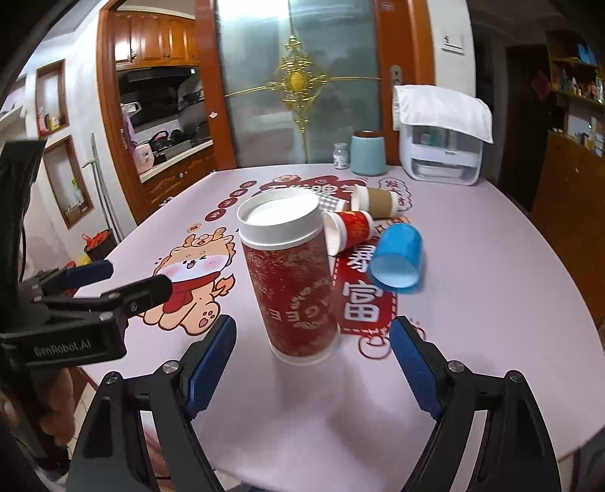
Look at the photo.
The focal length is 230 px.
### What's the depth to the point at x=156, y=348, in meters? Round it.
~0.26 m

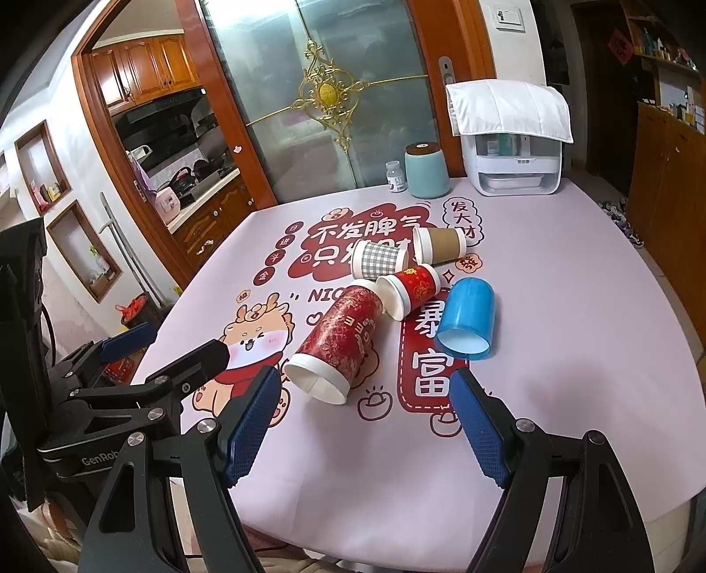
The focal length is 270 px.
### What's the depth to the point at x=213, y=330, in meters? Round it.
~0.52 m

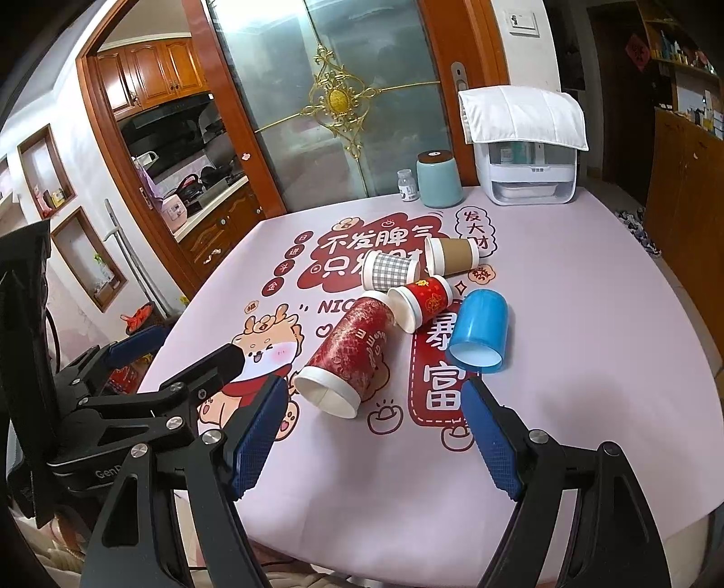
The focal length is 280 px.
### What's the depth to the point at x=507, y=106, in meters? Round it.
~0.44 m

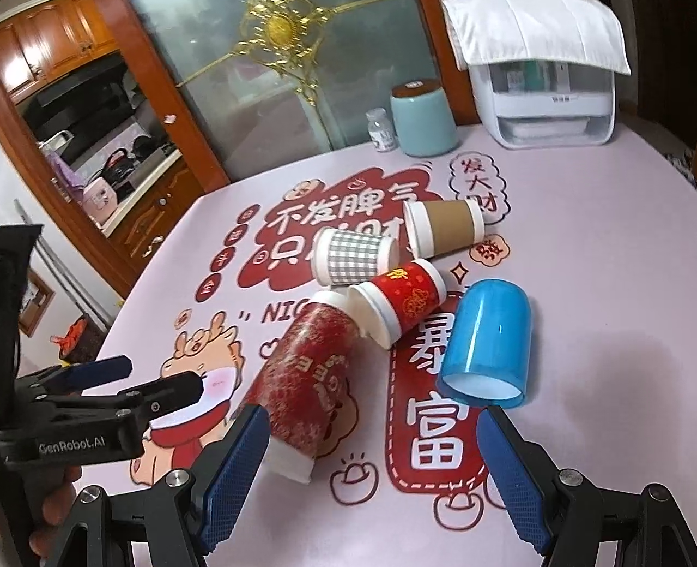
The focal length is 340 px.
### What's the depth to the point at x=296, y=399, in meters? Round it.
~0.25 m

